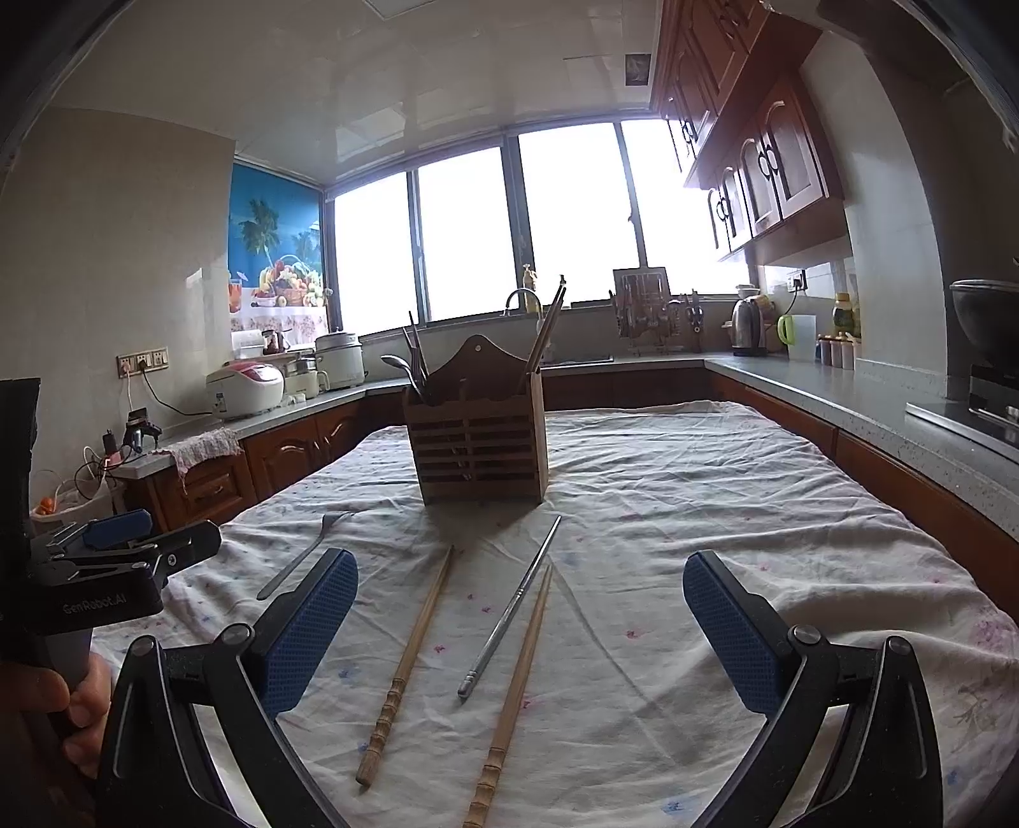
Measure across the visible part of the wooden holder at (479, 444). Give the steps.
Real size ≈ 19.4 cm
Edges: (469, 337), (479, 500)
Size in the image = √((479 − 469)² + (500 − 337)²) = 163 px
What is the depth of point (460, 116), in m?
1.693
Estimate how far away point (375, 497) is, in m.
0.478
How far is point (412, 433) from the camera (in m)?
0.431
